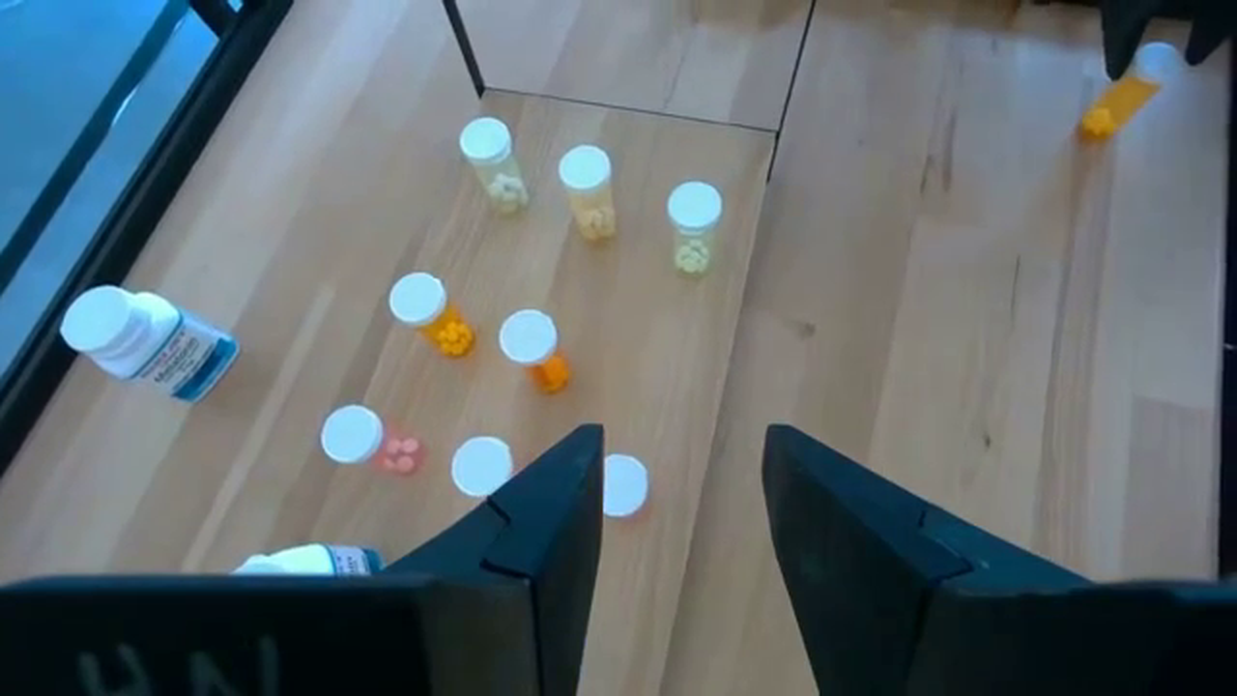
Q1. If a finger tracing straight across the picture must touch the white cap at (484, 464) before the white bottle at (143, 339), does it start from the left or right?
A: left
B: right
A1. B

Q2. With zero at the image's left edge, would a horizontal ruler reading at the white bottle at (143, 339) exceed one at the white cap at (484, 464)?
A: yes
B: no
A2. B

